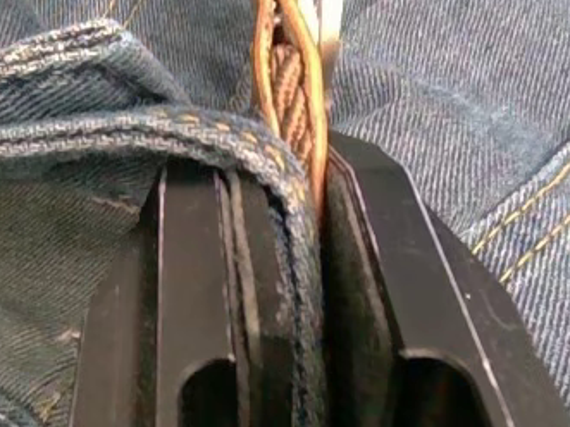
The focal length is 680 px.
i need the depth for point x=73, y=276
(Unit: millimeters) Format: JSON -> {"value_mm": 107}
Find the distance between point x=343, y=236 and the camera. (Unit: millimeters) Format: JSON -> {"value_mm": 70}
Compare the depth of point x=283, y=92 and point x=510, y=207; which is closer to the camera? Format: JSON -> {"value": "point x=283, y=92"}
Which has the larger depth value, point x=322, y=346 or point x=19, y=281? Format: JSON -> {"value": "point x=19, y=281"}
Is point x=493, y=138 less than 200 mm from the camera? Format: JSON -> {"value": true}
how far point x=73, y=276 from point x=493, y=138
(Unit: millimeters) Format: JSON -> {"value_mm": 79}
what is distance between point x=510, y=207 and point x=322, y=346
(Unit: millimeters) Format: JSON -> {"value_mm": 61}
